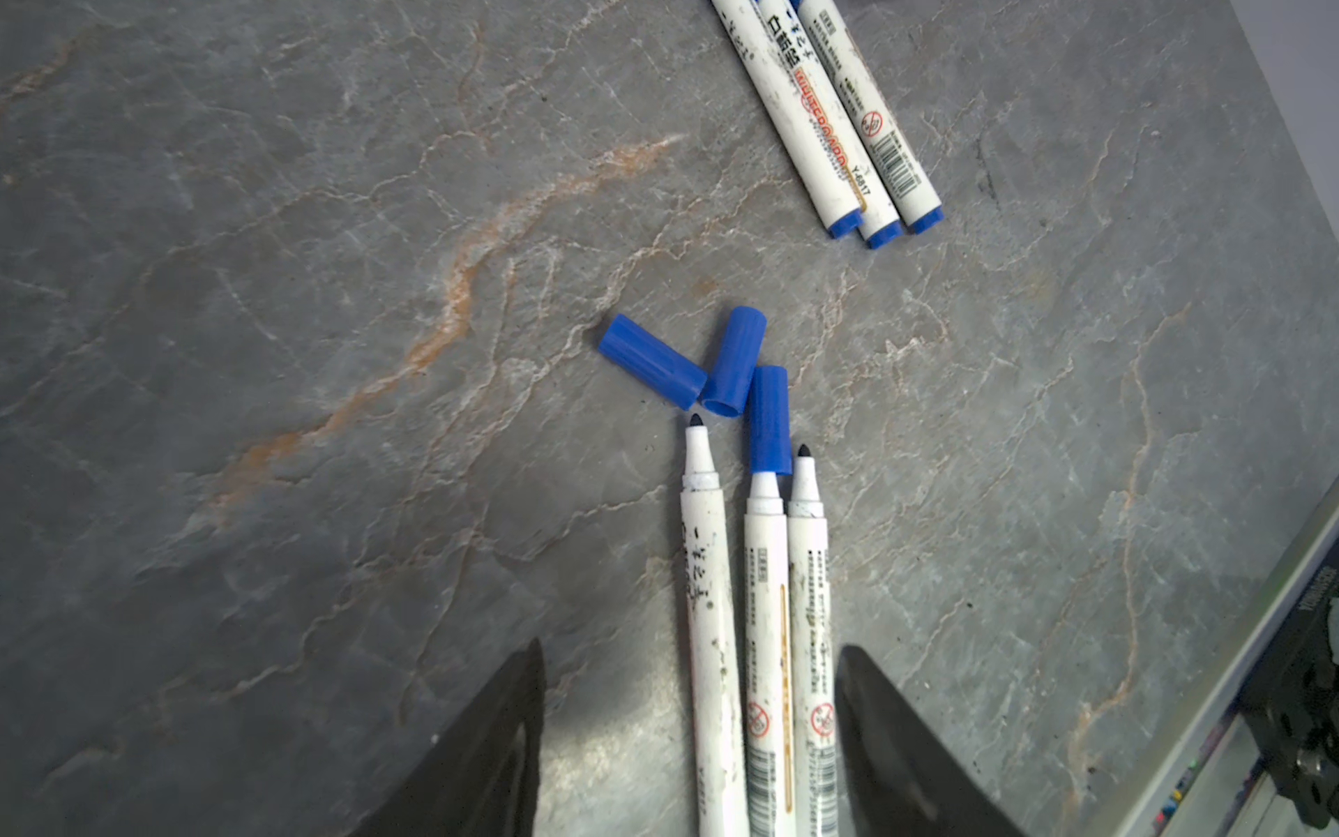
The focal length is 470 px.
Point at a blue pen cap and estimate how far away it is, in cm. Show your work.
Location: (630, 344)
Edges: (607, 330), (698, 394)
Size in the image = √((698 - 607)² + (394 - 330)²) = 111 px
True size ≈ 3.3 cm
Distance = focal length × true size / size in the image = 470 × 3.3 / 111 = 14.0 cm
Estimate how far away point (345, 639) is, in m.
0.119
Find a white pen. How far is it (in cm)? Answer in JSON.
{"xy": [718, 727], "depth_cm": 13.4}
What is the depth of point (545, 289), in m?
0.149
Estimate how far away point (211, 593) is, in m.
0.112
